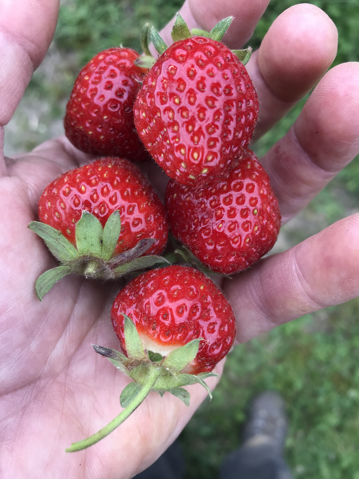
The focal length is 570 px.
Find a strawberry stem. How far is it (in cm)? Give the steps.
Location: (120, 415)
Edges: (66, 451), (161, 370)
Size in pixels = √((161 − 66)² + (451 − 370)²) = 125 px
True size ≈ 3.0 cm
Depth = focal length × true size / size in pixels = 570 × 3.0 / 125 = 13.7 cm
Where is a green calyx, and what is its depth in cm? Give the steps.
Location: (147, 376)
Edges: (65, 449), (199, 338)
Size in pixels = √((199 − 65)² + (449 − 338)²) = 174 px
True size ≈ 4.5 cm
Depth = focal length × true size / size in pixels = 570 × 4.5 / 174 = 14.7 cm
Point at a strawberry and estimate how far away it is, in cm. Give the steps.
Location: (166, 337)
Edges: (74, 451), (205, 277)
Size in pixels = √((205 − 74)² + (451 − 277)²) = 218 px
True size ≈ 5.7 cm
Depth = focal length × true size / size in pixels = 570 × 5.7 / 218 = 14.9 cm
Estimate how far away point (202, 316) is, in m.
0.152
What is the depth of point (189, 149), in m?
0.147
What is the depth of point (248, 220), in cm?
16.4
